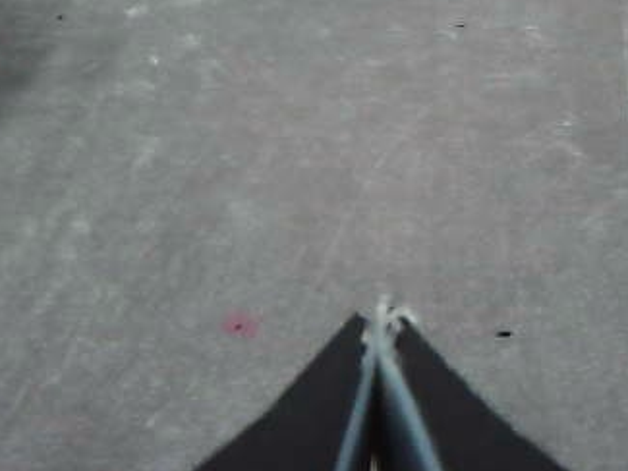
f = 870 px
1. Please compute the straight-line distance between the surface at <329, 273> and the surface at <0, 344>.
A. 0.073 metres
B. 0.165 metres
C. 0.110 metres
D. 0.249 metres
C
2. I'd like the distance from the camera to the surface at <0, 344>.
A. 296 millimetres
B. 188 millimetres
A
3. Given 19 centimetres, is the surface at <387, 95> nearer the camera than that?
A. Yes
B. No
B
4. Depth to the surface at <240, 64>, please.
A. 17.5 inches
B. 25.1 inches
A
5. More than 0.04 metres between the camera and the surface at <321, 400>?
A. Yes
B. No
A
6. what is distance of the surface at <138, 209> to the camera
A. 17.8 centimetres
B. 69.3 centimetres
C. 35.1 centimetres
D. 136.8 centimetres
C
